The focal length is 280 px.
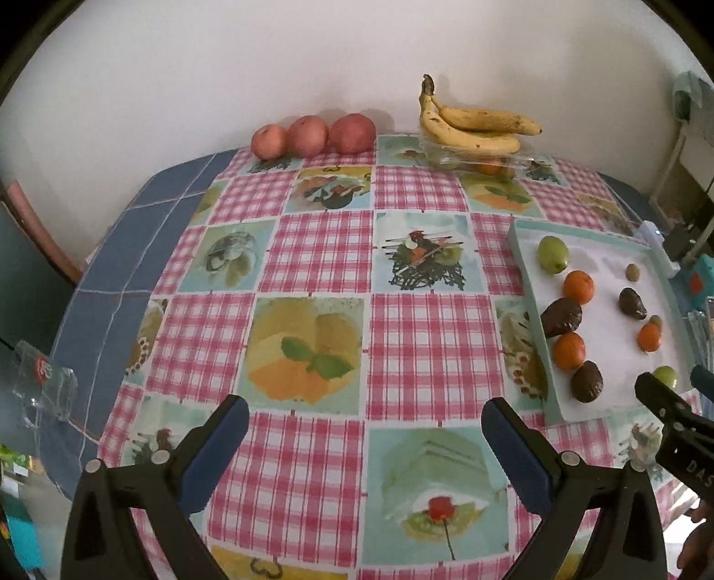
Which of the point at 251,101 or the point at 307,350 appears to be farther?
the point at 251,101

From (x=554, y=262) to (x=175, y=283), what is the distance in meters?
0.452

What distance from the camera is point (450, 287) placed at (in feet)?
0.896

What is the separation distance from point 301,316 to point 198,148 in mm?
539

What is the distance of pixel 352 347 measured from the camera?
245 mm

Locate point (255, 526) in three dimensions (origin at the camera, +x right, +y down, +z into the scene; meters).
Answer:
(-0.084, 0.186, 0.154)

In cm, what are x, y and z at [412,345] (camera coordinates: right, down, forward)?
(4.9, 4.9, 24.2)

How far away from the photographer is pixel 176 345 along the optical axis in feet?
0.847

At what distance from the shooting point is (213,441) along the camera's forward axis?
0.070m

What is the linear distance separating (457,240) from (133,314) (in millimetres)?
426

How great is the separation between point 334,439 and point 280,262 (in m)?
0.199

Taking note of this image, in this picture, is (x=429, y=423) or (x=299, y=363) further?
(x=299, y=363)

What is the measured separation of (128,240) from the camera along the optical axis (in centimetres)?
39.0

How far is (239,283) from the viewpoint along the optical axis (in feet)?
0.976

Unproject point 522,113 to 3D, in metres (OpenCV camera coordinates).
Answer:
(0.314, -0.352, 0.397)

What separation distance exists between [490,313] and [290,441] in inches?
8.60

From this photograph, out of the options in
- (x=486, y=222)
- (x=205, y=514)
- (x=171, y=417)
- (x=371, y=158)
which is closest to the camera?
(x=205, y=514)

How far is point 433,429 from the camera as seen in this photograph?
0.198 metres

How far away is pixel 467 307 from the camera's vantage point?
0.848ft

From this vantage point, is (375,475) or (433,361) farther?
(433,361)

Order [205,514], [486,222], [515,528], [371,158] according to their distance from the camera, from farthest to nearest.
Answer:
[371,158], [486,222], [205,514], [515,528]

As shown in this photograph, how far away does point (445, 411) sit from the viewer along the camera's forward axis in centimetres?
20.5

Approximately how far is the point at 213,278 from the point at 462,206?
12.69 inches
